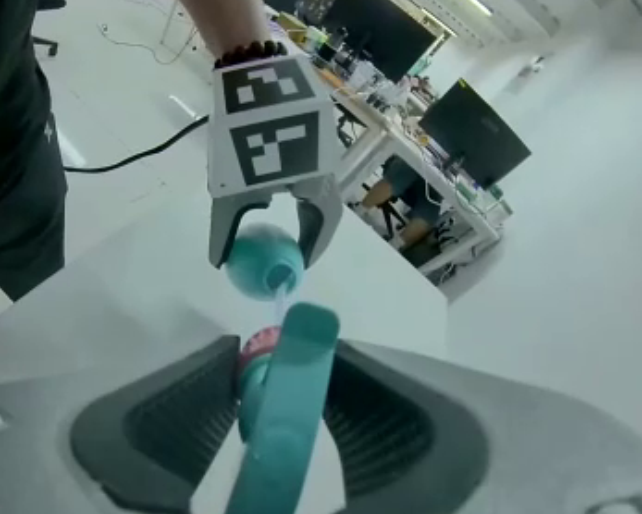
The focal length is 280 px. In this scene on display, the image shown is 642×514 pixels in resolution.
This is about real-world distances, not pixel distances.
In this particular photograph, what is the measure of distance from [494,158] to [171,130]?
6.170ft

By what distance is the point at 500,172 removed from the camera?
144.7 cm

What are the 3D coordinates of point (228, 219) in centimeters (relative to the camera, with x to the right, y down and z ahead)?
(-8.1, -3.2, 23.3)

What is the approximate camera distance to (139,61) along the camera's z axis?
4.732ft

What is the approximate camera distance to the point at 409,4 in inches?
153.65

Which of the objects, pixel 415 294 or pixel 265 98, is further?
pixel 415 294

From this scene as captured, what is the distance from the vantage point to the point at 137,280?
0.284m

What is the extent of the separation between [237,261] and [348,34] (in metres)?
1.612

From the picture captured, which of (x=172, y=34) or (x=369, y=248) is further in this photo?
(x=172, y=34)

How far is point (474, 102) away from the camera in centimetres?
126.0

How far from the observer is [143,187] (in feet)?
3.659

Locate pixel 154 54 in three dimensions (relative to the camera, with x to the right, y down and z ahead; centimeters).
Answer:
(-130.5, -156.6, 157.7)

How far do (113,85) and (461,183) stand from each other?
7.244ft

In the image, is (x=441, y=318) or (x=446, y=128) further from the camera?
(x=446, y=128)

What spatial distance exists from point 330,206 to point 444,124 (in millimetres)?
1480

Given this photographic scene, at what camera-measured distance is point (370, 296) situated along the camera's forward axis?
1.753ft

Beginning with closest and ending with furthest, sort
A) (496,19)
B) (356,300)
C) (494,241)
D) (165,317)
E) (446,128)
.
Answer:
(165,317)
(356,300)
(446,128)
(494,241)
(496,19)

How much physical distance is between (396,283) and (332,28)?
4.911 feet

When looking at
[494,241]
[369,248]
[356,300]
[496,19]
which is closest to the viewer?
[356,300]

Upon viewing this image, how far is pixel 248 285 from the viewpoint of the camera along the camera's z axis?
0.266 m

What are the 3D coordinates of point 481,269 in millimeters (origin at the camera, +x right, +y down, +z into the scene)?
(982, 100, 1637)

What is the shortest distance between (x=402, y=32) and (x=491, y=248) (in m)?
1.385

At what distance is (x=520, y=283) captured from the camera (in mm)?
1309
